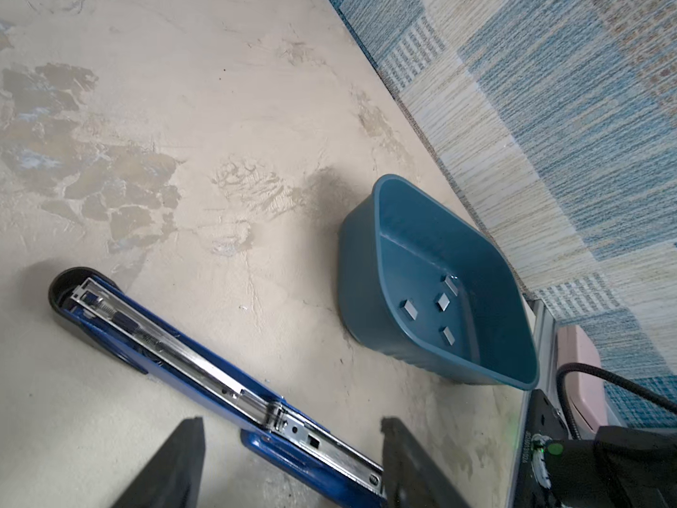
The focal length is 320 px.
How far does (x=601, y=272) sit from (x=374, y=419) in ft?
1.687

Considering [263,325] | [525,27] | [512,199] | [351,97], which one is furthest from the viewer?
[512,199]

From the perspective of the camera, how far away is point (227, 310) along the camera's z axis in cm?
22.8

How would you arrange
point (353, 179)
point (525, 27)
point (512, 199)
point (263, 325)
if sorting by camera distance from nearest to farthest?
point (263, 325) < point (353, 179) < point (525, 27) < point (512, 199)

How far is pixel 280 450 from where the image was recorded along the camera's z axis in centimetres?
20.8

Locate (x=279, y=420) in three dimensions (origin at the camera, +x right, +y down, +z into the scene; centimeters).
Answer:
(-3.8, 9.8, 19.9)

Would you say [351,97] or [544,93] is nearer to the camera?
[351,97]

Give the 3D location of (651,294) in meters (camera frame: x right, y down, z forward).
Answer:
(0.476, 0.059, 0.576)

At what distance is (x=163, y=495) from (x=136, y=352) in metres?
0.120

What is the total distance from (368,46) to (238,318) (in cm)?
59.5

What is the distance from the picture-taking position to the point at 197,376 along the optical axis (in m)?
0.174

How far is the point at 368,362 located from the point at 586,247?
1.582 ft

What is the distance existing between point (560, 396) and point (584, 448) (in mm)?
132

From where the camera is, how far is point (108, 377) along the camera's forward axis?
0.165 metres

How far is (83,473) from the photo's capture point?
14.4 centimetres

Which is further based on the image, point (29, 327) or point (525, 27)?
point (525, 27)

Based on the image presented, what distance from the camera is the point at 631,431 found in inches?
14.29

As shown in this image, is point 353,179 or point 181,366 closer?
point 181,366

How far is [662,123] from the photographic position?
1.615ft

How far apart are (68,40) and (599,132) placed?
65.6 cm

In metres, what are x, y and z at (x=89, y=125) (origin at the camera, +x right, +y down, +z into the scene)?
(-0.181, -0.087, 0.208)

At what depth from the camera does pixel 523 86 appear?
0.546 m

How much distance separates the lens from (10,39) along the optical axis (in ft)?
0.626
